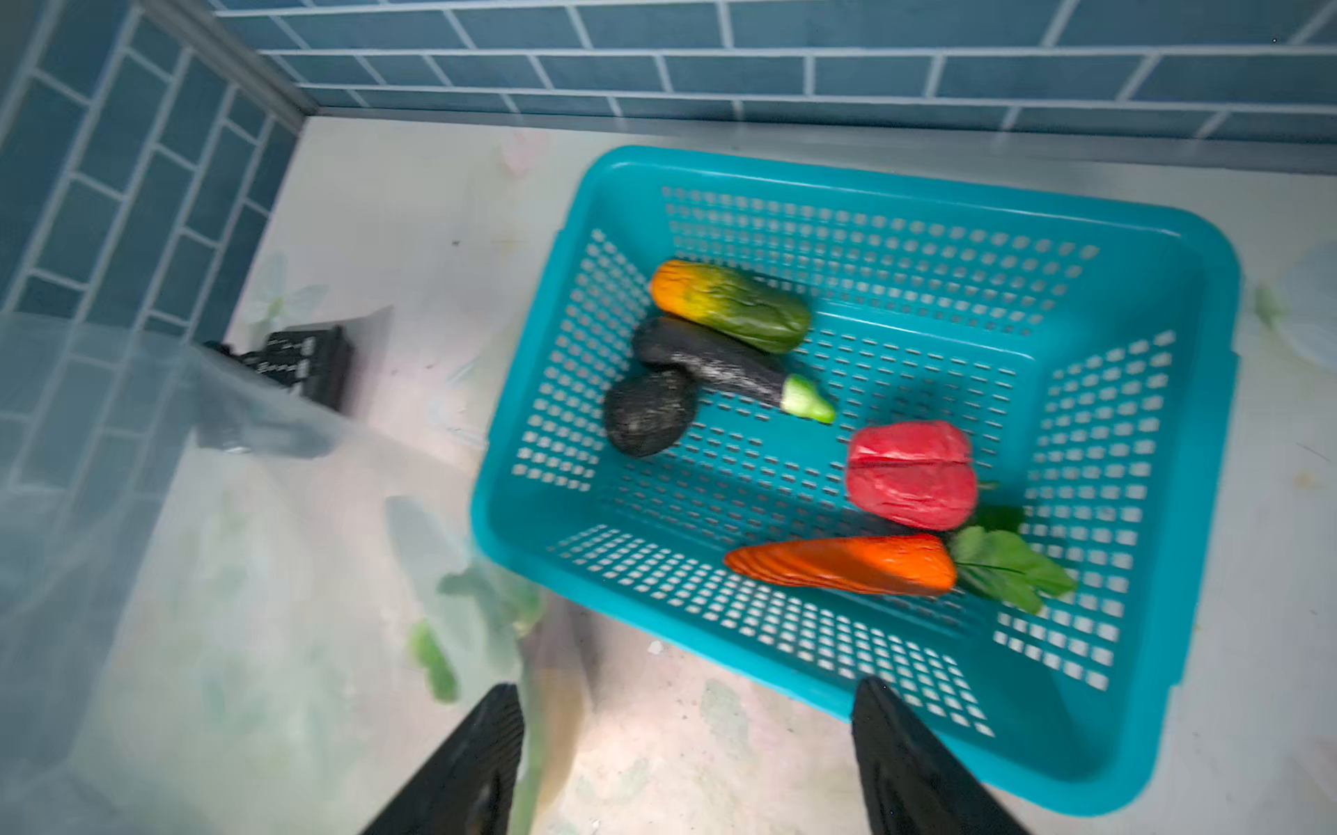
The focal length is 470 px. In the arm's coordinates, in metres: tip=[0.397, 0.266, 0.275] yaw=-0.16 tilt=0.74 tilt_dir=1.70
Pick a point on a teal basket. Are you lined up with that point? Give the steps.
Teal basket: pixel (796, 673)
Going straight down, the gripper lands at: (760, 607)
Offset right in the image ~ 0.019 m
Offset up in the image ~ -0.024 m
Image right, in the arm's axes = (cos(yaw), sin(yaw)) = (cos(-0.16), sin(-0.16)) = (0.987, -0.159)
Image up, in the arm's axes = (-sin(yaw), cos(yaw)) = (0.159, 0.987)
Move = offset right * image right + offset up * image up = 0.019 * (0.987, -0.159) + (-0.024) * (0.159, 0.987) = (0.015, -0.027) m
Goal = tip + move = (0.397, 0.266) + (0.015, -0.027) = (0.412, 0.239) m
Distance to move = sqrt(0.015**2 + (-0.027)**2) = 0.031 m
Lined up (within 0.02 m)? 0.031 >= 0.02, so no
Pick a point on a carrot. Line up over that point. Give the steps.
Carrot: pixel (846, 565)
Going straight down, the gripper lands at: (760, 607)
Offset right in the image ~ 0.053 m
Offset up in the image ~ 0.023 m
Image right, in the arm's axes = (cos(yaw), sin(yaw)) = (cos(-0.16), sin(-0.16)) = (0.987, -0.159)
Image up, in the arm's axes = (-sin(yaw), cos(yaw)) = (0.159, 0.987)
Move = offset right * image right + offset up * image up = 0.053 * (0.987, -0.159) + 0.023 * (0.159, 0.987) = (0.056, 0.014) m
Goal = tip + move = (0.397, 0.266) + (0.056, 0.014) = (0.453, 0.280) m
Distance to move = sqrt(0.056**2 + 0.014**2) = 0.058 m
Lined up before the move (within 0.02 m)? 0.058 >= 0.02, so no
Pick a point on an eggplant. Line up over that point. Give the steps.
Eggplant: pixel (723, 364)
Going straight down, the gripper lands at: (760, 607)
Offset right in the image ~ -0.021 m
Offset up in the image ~ 0.153 m
Image right, in the arm's axes = (cos(yaw), sin(yaw)) = (cos(-0.16), sin(-0.16)) = (0.987, -0.159)
Image up, in the arm's axes = (-sin(yaw), cos(yaw)) = (0.159, 0.987)
Move = offset right * image right + offset up * image up = -0.021 * (0.987, -0.159) + 0.153 * (0.159, 0.987) = (0.004, 0.154) m
Goal = tip + move = (0.397, 0.266) + (0.004, 0.154) = (0.401, 0.420) m
Distance to move = sqrt(0.004**2 + 0.154**2) = 0.154 m
Lined up before the move (within 0.02 m)? 0.154 >= 0.02, so no
